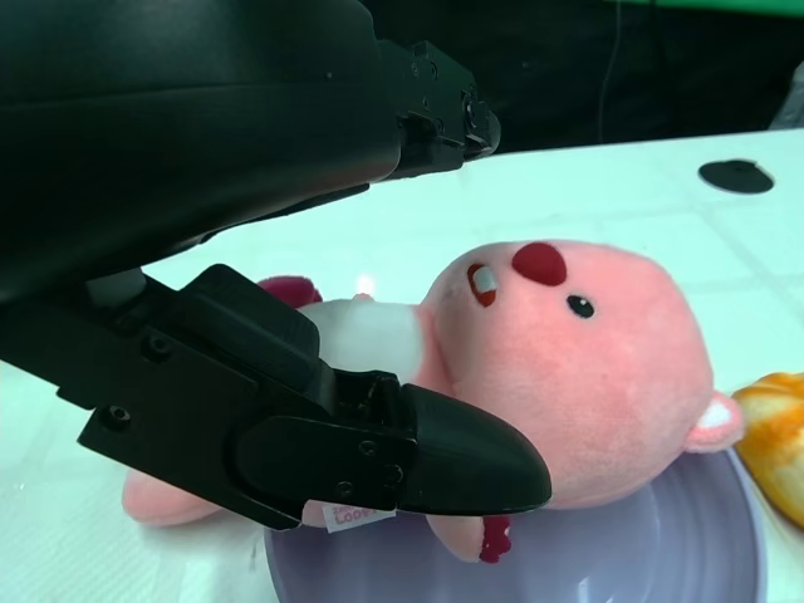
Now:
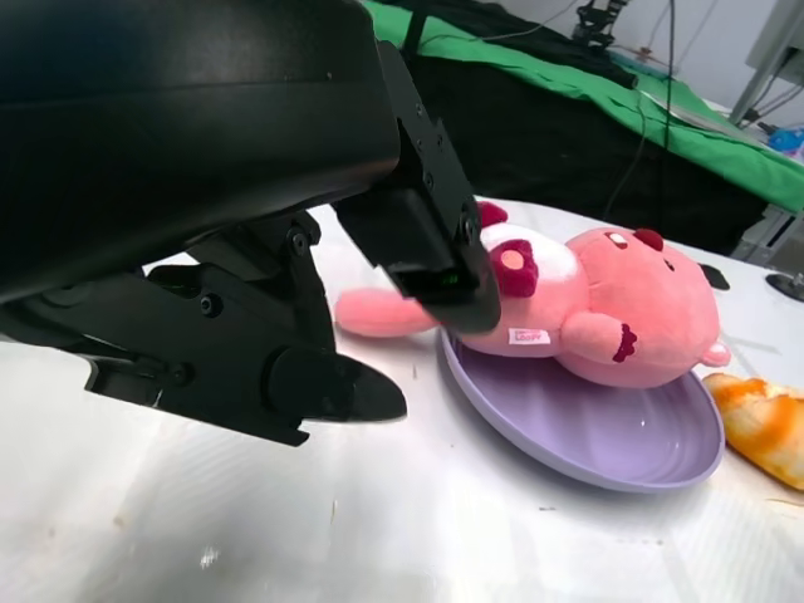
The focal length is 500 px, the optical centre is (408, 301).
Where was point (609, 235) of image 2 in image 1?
[474, 274]
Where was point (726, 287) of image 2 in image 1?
[768, 184]
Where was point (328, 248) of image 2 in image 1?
hidden
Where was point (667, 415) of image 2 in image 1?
[673, 495]
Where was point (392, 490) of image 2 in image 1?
out of view
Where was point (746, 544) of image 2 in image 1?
out of view
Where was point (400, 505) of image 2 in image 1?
out of view
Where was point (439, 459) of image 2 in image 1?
out of view
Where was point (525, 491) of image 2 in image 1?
out of view
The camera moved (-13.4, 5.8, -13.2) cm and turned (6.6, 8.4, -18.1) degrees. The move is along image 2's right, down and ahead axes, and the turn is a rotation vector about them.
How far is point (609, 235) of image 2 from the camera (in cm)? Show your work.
Same point in image 1: (474, 274)
Lens distortion: small
Without the rotation = (474, 274) rotated by (-6.6, -8.4, 18.1) degrees = (398, 341)
Parallax in x = 398 - 609 = -211 px
Pixels from centre = 398 - 408 = -10 px
Depth = (focal length * move right - pixels from centre * move ahead) / parallax = (500 * (-13.4) - (-10) * (-13.2)) / (-211) = (-6700 - 132) / (-211) = -6832 / (-211) = 32.4 cm
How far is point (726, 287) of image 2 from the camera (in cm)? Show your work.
Same point in image 1: (768, 184)
Lens distortion: small
Without the rotation = (768, 184) rotated by (-6.6, -8.4, 18.1) degrees = (673, 345)
Parallax in y = 345 - 287 = 58 px
Pixels from centre = 345 - 301 = 44 px
Depth = (focal length * move down - pixels from centre * move ahead) / parallax = (500 * 5.8 - 44 * (-13.2)) / 58 = (2900 - (-580.8)) / 58 = 3480.8 / 58 = 60.0 cm
